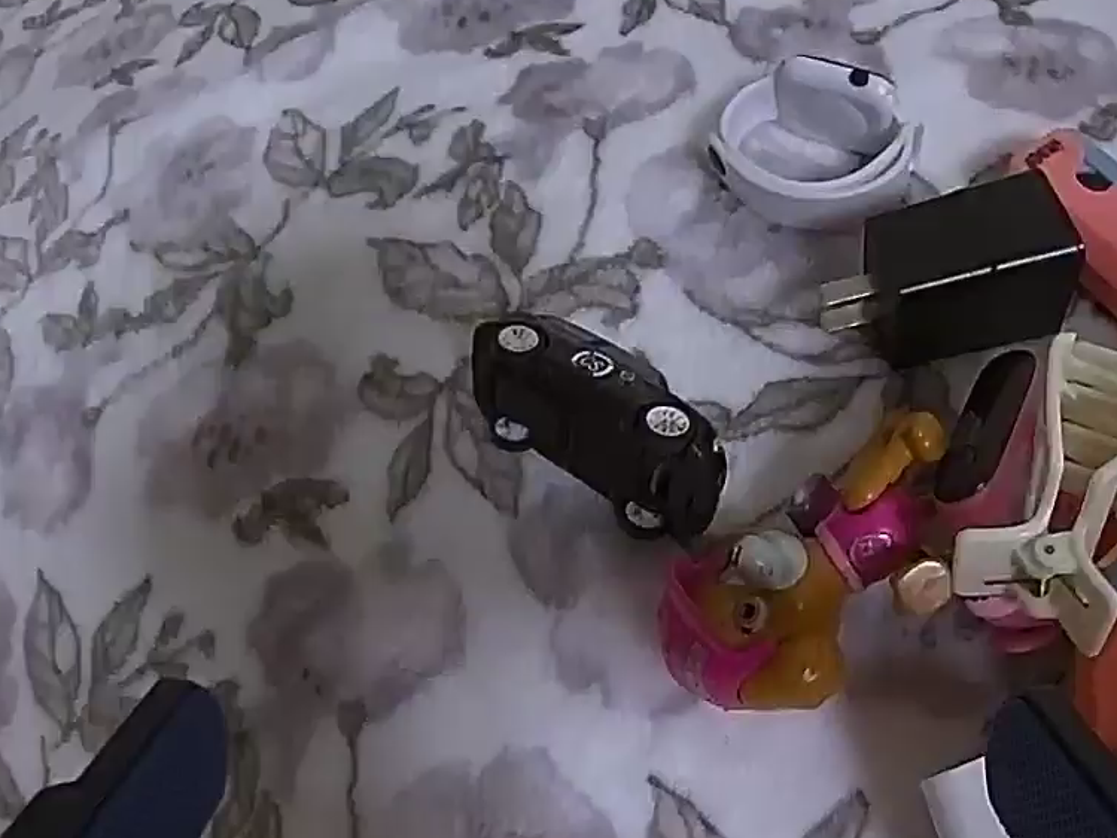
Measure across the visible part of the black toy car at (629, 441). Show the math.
Real size ~ 7.0 cm
Edge pixels: (474, 337), (716, 500)
Size in the image = sqrt((716 - 474)**2 + (500 - 337)**2) = 292 px
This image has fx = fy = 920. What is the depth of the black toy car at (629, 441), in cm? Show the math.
Depth = focal length * real size / size in the image = 920 * 7.0 / 292 = 22.1 cm
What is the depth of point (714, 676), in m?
0.178
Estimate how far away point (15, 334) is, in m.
0.298
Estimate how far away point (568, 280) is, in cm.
26.2
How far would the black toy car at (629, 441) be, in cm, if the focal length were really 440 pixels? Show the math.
Depth = focal length * real size / size in the image = 440 * 7.0 / 292 = 10.5 cm
